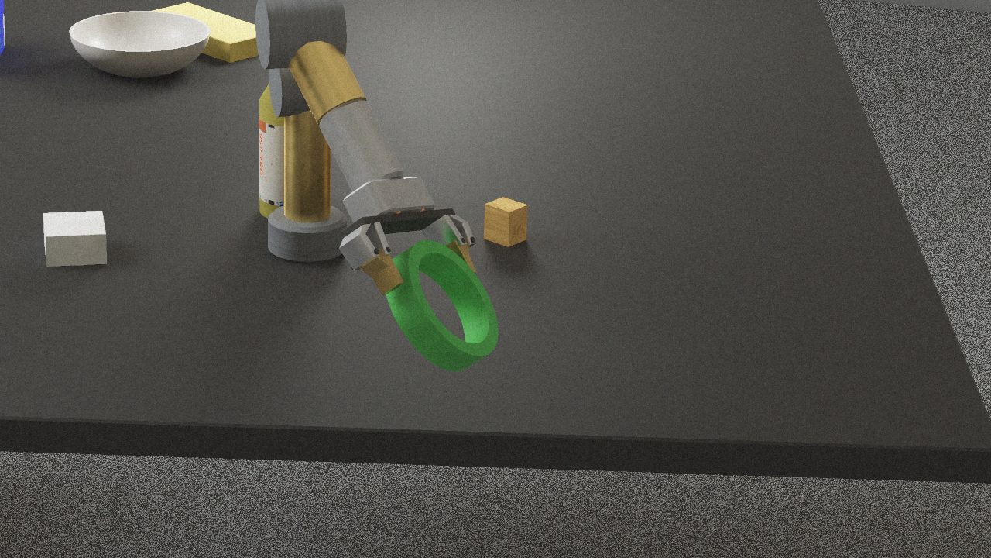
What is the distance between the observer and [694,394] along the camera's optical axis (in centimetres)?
197.1

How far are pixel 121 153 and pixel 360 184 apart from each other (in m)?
0.692

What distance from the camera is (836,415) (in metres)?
1.945

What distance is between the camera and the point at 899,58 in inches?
213.82

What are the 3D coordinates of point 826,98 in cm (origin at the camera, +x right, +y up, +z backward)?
(36.0, 19.6, -268.9)

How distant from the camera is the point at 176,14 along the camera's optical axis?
275.5 centimetres

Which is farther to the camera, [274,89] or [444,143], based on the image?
[444,143]

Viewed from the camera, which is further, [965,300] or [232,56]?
[965,300]

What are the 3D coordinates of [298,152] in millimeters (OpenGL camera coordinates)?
(-173, 111, -2173)

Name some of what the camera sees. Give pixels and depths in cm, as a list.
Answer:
- bowl (139, 42): 275.3 cm

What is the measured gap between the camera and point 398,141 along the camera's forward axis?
251.3cm

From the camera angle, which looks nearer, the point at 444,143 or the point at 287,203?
the point at 287,203

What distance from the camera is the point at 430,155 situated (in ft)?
8.128

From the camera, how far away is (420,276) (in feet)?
7.160

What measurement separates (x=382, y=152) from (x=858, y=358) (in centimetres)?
47.2

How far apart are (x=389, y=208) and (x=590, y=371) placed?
289mm

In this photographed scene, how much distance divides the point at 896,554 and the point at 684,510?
29.9 cm

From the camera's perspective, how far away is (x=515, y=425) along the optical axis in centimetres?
190.8
